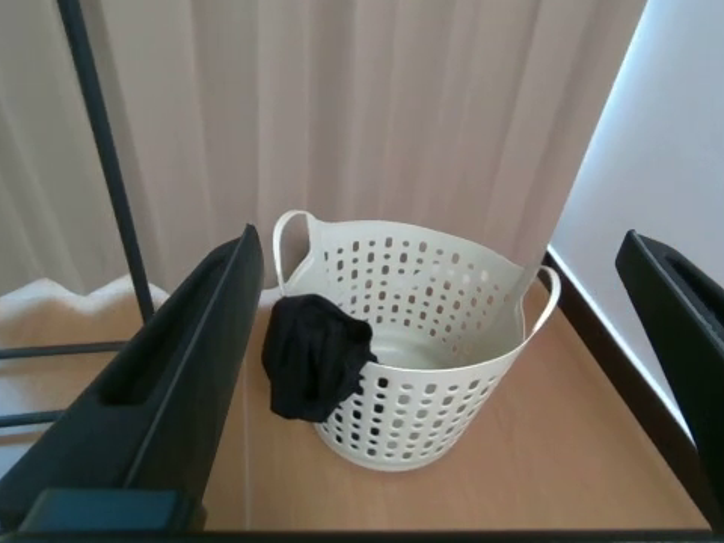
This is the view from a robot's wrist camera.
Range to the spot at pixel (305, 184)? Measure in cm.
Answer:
111 cm.
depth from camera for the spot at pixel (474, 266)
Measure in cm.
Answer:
95 cm.
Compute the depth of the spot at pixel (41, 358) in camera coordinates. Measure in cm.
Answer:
106 cm.
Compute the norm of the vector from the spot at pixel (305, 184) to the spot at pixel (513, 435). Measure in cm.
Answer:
70 cm.
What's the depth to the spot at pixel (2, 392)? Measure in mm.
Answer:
991 mm.
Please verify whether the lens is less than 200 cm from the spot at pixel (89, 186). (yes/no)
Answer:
Yes.
